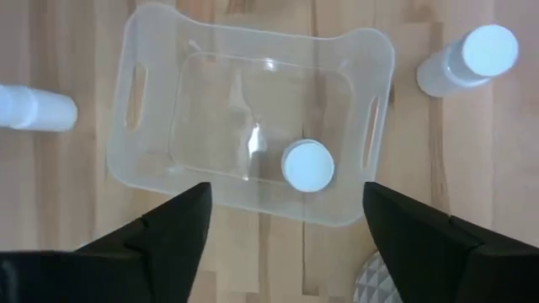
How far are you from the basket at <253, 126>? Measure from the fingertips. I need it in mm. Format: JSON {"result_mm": 173}
